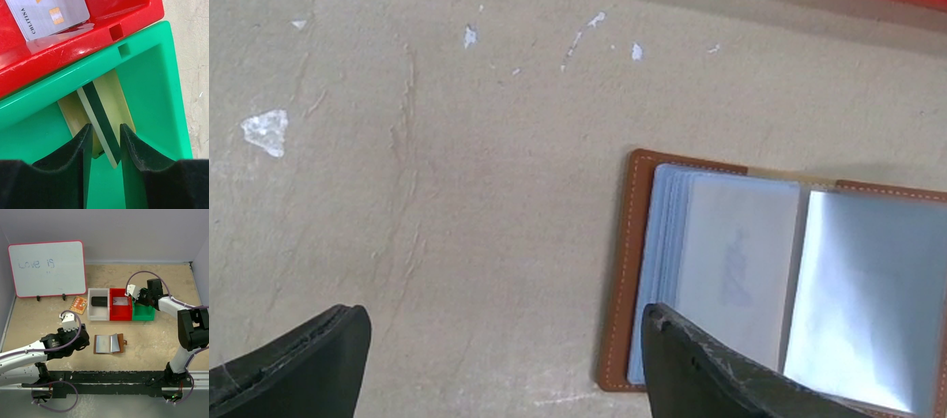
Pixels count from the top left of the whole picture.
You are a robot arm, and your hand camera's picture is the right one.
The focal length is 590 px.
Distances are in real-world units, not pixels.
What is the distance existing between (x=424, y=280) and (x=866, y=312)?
18.8cm

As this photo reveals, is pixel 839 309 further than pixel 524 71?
Yes

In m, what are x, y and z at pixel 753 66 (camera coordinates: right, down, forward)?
(0.078, -0.064, 0.270)

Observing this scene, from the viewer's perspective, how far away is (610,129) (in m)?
0.25

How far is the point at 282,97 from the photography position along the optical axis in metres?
0.21

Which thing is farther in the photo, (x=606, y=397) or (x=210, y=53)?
(x=606, y=397)

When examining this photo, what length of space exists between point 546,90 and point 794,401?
0.18 m

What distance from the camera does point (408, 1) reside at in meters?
0.22

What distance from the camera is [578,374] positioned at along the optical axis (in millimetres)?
250

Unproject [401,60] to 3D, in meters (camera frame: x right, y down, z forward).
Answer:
(-0.069, -0.057, 0.223)

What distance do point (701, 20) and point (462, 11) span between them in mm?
105

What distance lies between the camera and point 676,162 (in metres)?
0.26

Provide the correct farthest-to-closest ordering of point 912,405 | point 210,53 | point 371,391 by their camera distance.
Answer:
point 912,405 > point 371,391 > point 210,53

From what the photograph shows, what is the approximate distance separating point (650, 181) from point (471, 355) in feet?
0.34

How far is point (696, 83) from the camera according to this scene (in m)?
0.26

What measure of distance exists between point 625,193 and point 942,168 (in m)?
0.17

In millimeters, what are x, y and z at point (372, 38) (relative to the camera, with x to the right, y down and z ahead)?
(-79, -65, 219)

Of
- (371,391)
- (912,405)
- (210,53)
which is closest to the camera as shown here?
(210,53)

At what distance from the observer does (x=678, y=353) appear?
11.6 cm

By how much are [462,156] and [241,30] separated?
0.303 feet

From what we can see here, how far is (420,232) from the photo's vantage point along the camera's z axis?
228mm

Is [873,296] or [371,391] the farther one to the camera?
[873,296]

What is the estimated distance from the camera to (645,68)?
10.01 inches
